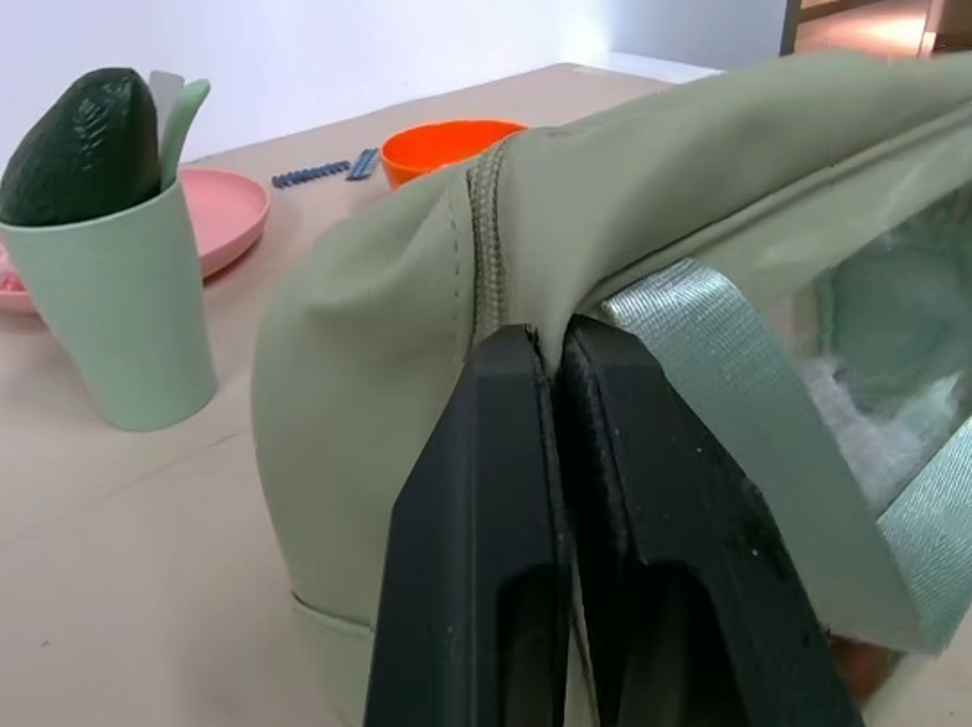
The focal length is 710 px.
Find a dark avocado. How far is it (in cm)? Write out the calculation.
Position in the image: (79, 148)
Opposite edges: (16, 151), (157, 141)
Size in the image = √((157 − 16)² + (151 − 141)²) = 141 px
Actual size ≈ 5.5 cm
Depth = focal length × actual size ÷ size in the image = 710 × 5.5 ÷ 141 = 27.7 cm
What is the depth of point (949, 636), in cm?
13.2
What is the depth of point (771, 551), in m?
0.061
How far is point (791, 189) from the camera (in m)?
0.124
